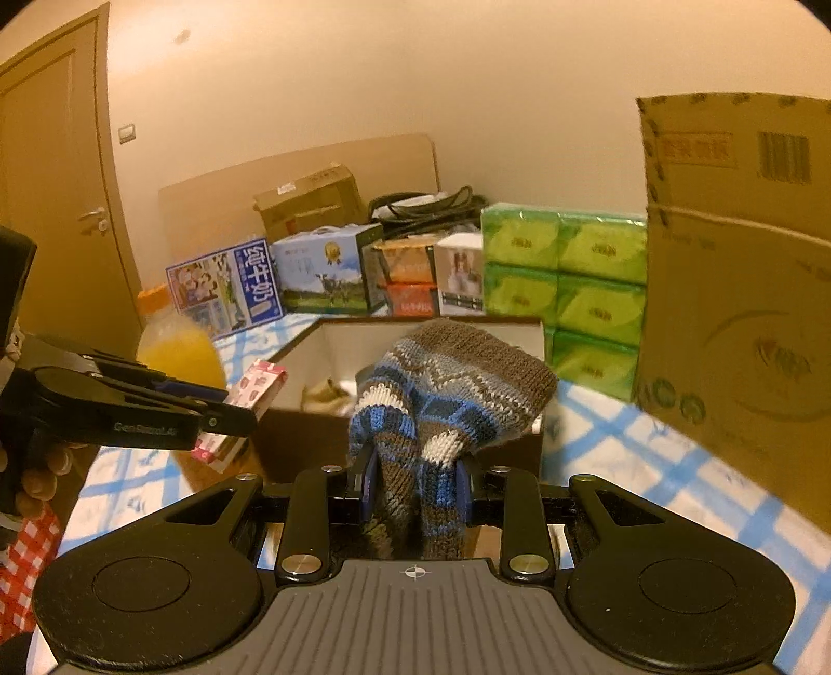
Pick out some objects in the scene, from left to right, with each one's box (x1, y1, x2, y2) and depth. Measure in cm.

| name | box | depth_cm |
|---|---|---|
| orange juice bottle | [136, 285, 226, 389] | 28.9 |
| blue milk carton box | [166, 238, 284, 339] | 92.3 |
| brown storage box | [253, 317, 544, 482] | 38.5 |
| small brown cardboard box | [254, 164, 366, 244] | 148.4 |
| green cow milk box | [269, 224, 384, 314] | 92.6 |
| black cable bundle | [368, 185, 487, 239] | 147.7 |
| orange box | [373, 235, 441, 284] | 80.3 |
| green cow milk box | [481, 203, 559, 271] | 54.6 |
| green cow milk box | [484, 264, 557, 327] | 58.6 |
| green cow milk box | [548, 330, 638, 402] | 50.0 |
| green cow milk box | [557, 274, 646, 347] | 48.4 |
| green cow milk box | [558, 212, 647, 284] | 44.1 |

